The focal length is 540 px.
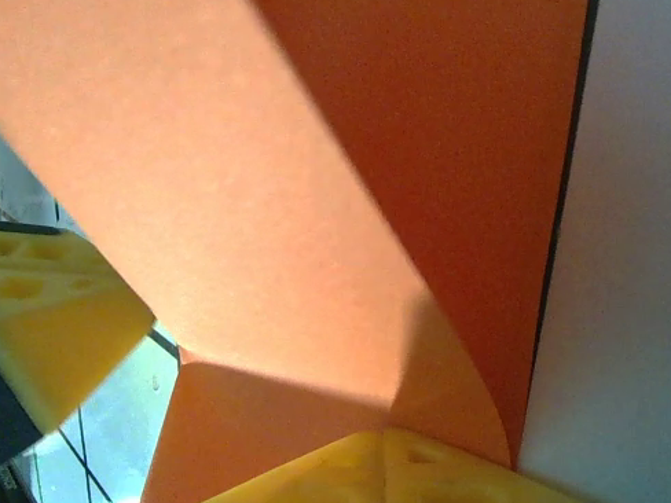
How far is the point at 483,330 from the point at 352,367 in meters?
0.027

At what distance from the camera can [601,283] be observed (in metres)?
0.061

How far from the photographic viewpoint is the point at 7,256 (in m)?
0.149

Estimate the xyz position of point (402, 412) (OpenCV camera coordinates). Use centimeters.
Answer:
(1.1, 2.6, 8.8)

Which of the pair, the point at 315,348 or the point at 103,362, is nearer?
the point at 315,348

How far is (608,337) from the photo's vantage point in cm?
6.2

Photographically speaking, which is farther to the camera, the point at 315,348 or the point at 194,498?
the point at 194,498

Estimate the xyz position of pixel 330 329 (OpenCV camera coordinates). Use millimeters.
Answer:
(-1, 12, 84)

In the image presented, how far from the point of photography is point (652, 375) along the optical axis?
0.059 metres

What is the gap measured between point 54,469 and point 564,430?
12.51 inches

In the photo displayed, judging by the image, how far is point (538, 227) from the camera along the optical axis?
6.5 centimetres

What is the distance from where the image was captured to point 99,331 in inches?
5.48

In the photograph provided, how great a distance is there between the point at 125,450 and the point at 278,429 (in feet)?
0.394

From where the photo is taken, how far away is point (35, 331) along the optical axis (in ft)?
0.420

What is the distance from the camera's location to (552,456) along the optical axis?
0.070 metres

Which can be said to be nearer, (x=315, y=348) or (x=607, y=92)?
(x=607, y=92)

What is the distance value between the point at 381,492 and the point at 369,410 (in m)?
0.026
